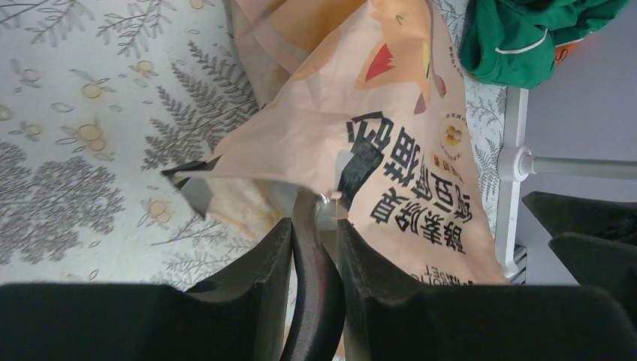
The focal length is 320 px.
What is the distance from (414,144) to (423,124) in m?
0.02

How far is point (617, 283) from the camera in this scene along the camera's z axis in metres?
0.17

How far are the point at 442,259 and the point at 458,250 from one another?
0.089 ft

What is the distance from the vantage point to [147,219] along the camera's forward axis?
0.21 m

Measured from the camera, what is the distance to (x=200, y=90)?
22.3 cm

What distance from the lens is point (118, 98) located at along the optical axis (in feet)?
0.64

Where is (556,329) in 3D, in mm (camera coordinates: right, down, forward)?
(23, 14, 31)

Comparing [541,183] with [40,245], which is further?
[541,183]

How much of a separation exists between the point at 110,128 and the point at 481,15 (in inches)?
16.37

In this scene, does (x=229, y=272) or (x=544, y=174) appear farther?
(x=544, y=174)

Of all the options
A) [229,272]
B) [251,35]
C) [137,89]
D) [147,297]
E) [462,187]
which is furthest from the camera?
[462,187]

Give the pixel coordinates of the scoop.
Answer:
(312, 286)

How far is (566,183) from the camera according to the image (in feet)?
1.77

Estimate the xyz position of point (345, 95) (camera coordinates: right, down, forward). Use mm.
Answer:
(12, -43, 159)

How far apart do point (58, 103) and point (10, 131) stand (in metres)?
0.03

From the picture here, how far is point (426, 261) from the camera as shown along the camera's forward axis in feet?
0.67

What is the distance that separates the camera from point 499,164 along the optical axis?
0.50 m

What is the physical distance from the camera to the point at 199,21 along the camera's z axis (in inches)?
8.49
